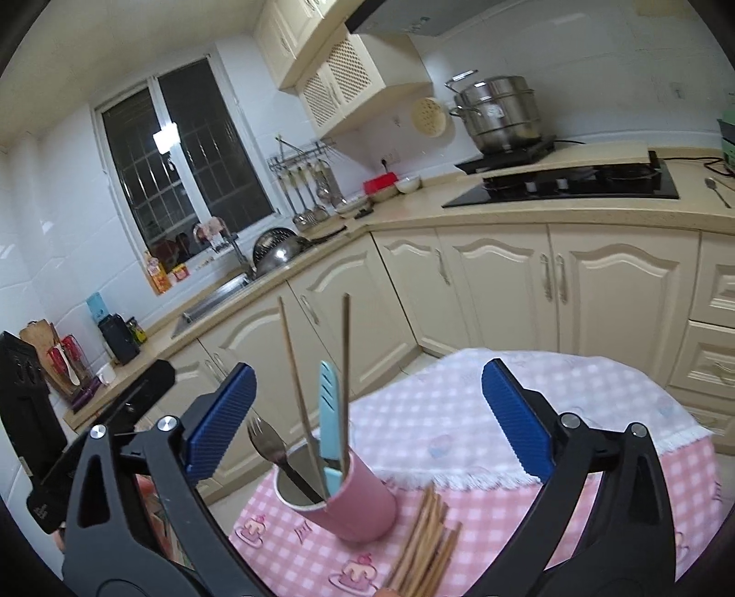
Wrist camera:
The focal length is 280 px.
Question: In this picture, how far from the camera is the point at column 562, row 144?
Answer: I'd estimate 809 millimeters.

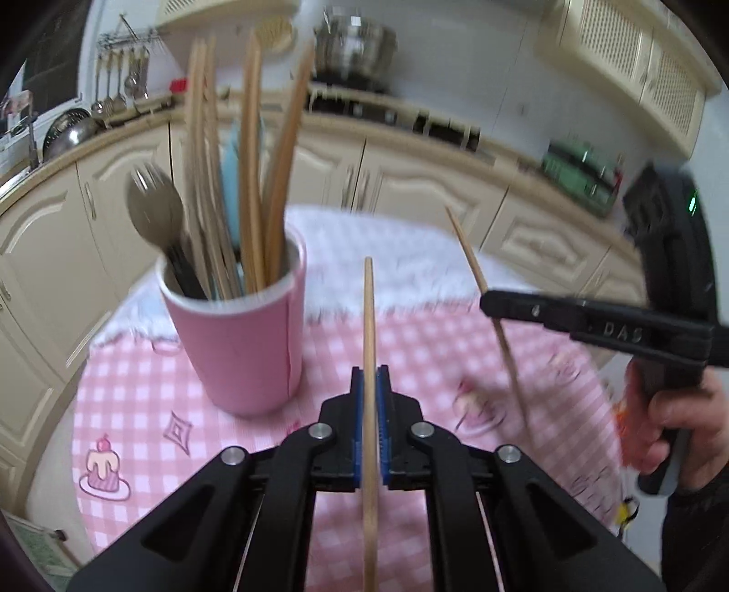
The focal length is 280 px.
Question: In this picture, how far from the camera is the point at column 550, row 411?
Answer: I'd estimate 221 millimeters.

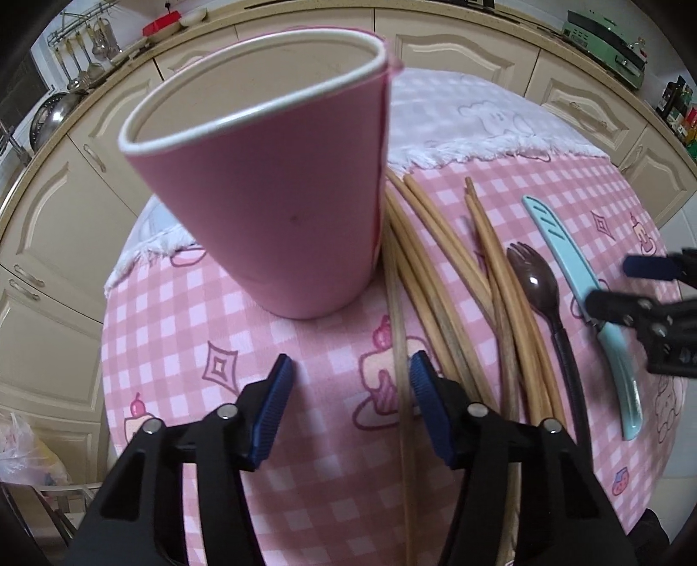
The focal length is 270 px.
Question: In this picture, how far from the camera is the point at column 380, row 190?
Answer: I'd estimate 81 millimeters.

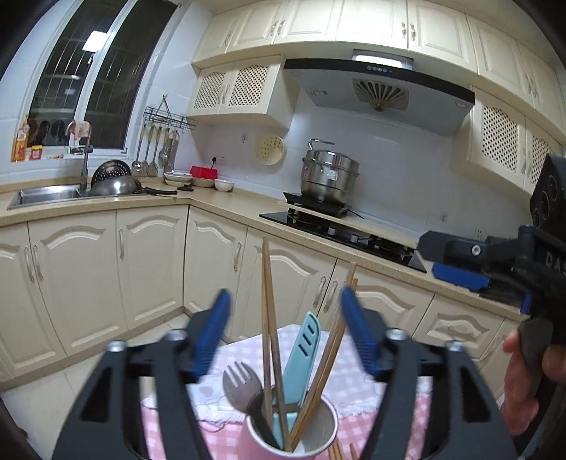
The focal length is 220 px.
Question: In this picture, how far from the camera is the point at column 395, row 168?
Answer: I'd estimate 1129 millimeters.

